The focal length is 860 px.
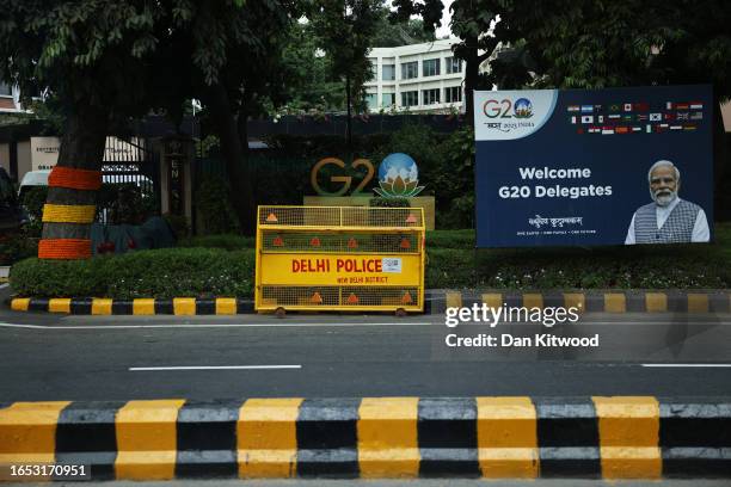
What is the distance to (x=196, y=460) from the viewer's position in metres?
4.53

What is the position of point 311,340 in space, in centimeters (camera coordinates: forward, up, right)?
(903, -102, -57)

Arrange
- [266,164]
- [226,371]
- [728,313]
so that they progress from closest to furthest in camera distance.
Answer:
[226,371] < [728,313] < [266,164]

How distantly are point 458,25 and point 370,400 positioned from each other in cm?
1376

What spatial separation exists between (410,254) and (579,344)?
9.46 ft

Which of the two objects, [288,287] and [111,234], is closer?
[288,287]

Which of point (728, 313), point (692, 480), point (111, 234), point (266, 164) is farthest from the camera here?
point (266, 164)

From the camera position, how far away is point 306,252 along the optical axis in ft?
35.4

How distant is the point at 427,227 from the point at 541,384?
37.3 feet

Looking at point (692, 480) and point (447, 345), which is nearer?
point (692, 480)

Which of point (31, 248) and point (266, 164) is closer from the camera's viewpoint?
point (31, 248)

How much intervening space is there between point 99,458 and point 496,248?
9.17 meters

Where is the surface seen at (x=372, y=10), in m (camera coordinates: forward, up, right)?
(21.12, 5.74, 0.16)

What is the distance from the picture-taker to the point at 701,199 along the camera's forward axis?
12039 mm

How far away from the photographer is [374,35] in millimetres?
21188

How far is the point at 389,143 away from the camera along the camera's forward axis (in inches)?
802

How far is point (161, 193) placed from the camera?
17.7m

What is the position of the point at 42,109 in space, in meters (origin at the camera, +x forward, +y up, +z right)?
(32.91, 5.14, -12.37)

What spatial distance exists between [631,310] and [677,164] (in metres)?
2.40

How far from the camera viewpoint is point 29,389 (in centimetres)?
674

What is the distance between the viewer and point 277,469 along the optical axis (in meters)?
4.51

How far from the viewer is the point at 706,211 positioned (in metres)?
12.0

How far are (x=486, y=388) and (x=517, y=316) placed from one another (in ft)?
13.7
